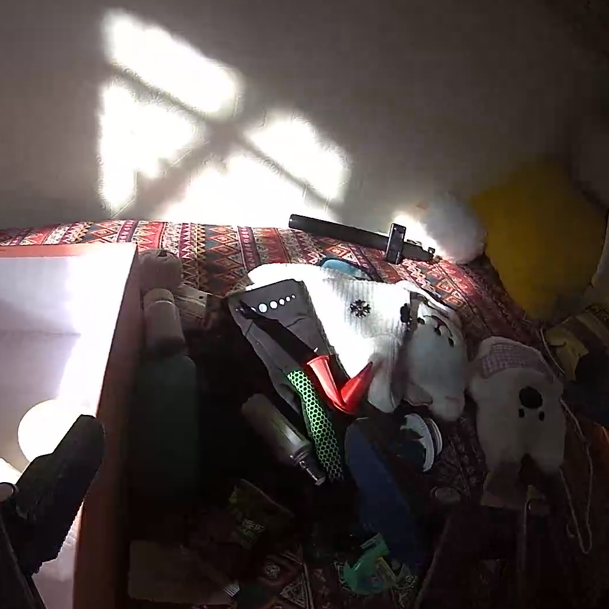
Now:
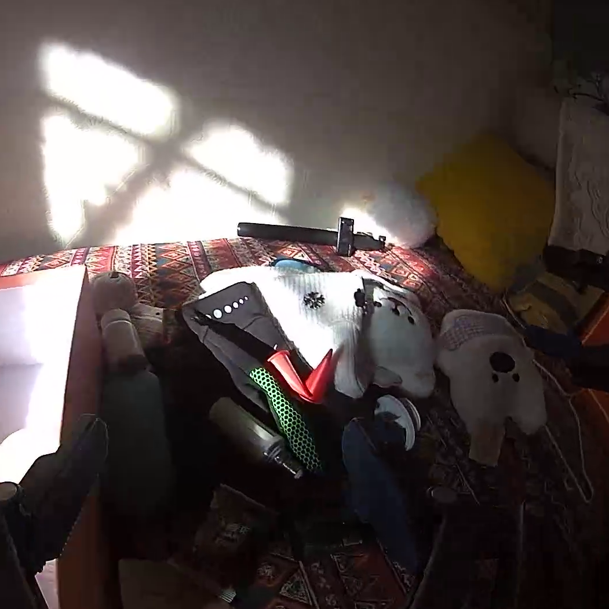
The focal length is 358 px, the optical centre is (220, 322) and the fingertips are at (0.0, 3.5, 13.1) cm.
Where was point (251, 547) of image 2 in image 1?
[261, 546]
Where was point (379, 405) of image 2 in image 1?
[405, 421]
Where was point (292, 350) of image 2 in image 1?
[332, 356]
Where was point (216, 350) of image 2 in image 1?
[257, 345]
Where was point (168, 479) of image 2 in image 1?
[191, 470]
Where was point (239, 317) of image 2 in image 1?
[283, 314]
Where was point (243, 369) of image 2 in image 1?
[281, 369]
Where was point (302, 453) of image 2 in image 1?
[327, 461]
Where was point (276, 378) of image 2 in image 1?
[313, 382]
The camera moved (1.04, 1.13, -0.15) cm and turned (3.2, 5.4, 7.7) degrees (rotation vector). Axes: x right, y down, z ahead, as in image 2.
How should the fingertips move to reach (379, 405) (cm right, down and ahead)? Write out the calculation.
In image 1: (405, 421)
Lens distortion: too large to triangulate
Depth by eye ≈ 32.0 cm
Right of the camera ≈ 15.6 cm
Down from the camera ≈ 8.1 cm
Offset = (right, down, depth) − fingertips = (15.6, 8.1, 32.0) − (0.0, 3.5, 13.1) = (15.6, 4.6, 18.9) cm
Between the fingers? no
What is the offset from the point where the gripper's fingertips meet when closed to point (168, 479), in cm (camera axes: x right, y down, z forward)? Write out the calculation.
In image 1: (191, 470)
Lens distortion: too large to triangulate
Depth by eye ≈ 25.0 cm
Right of the camera ≈ -3.9 cm
Down from the camera ≈ 11.9 cm
Offset = (right, down, depth) − fingertips = (-3.9, 11.9, 25.0) − (0.0, 3.5, 13.1) = (-3.9, 8.4, 11.9) cm
Between the fingers? no
